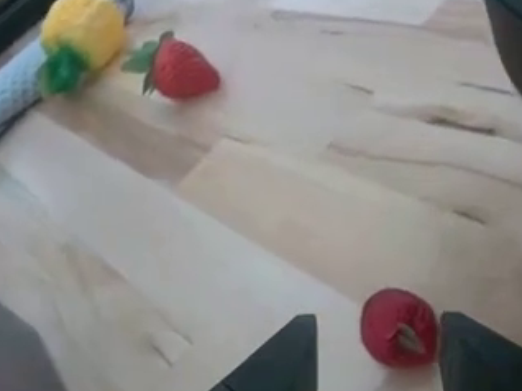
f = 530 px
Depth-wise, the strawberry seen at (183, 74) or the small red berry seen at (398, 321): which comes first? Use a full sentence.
Looking at the strawberry seen at (183, 74) and the small red berry seen at (398, 321), the camera sits closer to the small red berry.
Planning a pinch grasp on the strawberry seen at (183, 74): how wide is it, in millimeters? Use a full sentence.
A grasp on the strawberry seen at (183, 74) requires a jaw opening of about 36 millimeters.
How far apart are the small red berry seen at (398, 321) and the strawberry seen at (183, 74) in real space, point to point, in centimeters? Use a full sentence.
The straight-line distance between the small red berry seen at (398, 321) and the strawberry seen at (183, 74) is 20.0 centimeters.
